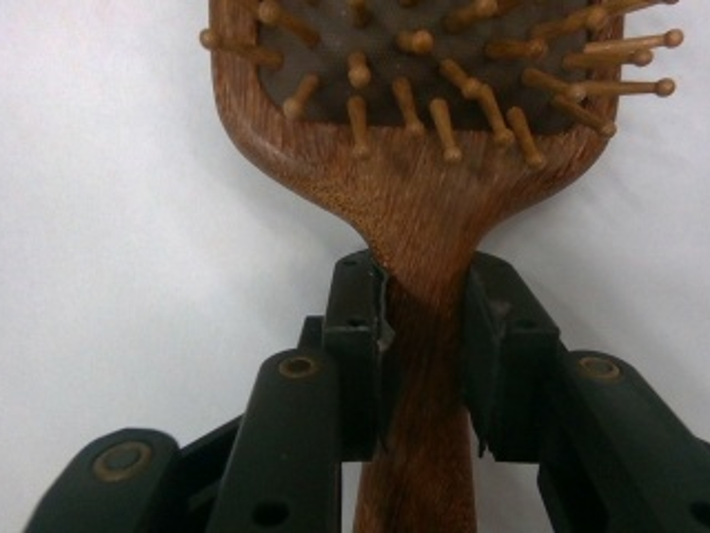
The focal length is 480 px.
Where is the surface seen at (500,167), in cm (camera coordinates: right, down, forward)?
(2.5, -1.7, 8.2)

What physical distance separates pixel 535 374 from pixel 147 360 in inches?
3.24

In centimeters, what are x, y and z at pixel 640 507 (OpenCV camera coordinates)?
(2.8, 2.4, 4.6)

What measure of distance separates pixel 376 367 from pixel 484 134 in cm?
4.3

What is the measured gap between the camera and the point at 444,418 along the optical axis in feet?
0.279

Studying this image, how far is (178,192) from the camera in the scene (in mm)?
107

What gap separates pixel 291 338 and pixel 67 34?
8.2 centimetres

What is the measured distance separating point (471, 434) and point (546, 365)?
0.027 m

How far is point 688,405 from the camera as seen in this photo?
110mm

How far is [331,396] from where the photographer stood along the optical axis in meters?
0.062

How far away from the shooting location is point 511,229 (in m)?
0.108

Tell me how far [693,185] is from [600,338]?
0.041m

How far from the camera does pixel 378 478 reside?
84 mm

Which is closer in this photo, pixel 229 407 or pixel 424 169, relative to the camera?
pixel 424 169

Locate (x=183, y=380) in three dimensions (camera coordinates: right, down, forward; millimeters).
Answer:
(-38, 25, 109)

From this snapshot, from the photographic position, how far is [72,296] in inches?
4.24

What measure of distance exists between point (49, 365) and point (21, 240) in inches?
1.10

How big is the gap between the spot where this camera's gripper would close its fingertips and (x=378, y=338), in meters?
0.040

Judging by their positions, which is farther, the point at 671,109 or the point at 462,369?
the point at 671,109

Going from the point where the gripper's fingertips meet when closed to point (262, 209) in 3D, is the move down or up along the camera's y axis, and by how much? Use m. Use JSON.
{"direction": "up", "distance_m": 0.019}

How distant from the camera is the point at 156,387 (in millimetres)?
109

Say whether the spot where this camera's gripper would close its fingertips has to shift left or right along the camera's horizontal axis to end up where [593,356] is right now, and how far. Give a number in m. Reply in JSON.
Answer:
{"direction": "right", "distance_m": 0.022}

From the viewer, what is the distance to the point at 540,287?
0.109 meters

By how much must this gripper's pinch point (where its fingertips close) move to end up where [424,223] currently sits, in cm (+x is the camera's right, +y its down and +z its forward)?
(-0.1, -1.4, -2.9)

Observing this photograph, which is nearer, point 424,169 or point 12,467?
point 424,169
